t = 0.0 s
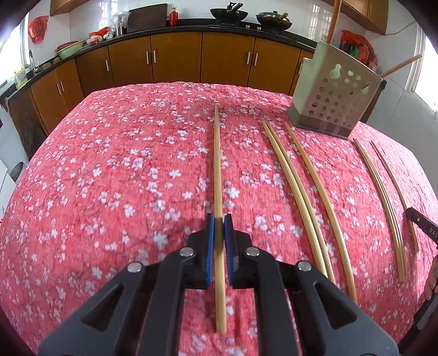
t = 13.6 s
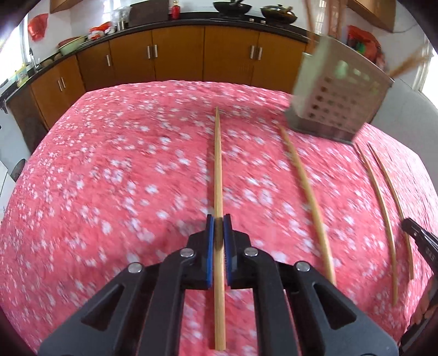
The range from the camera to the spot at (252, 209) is 139 millimeters.
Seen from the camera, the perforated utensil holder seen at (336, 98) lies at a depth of 158 millimeters.
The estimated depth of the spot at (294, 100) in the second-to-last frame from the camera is 233 millimeters.
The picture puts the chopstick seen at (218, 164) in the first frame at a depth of 163 millimeters.
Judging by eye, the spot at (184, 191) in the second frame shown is 144 millimeters from the camera.
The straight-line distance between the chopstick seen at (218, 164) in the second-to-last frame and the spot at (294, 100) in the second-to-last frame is 182 millimeters.
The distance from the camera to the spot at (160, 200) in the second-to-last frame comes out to 136 millimeters.
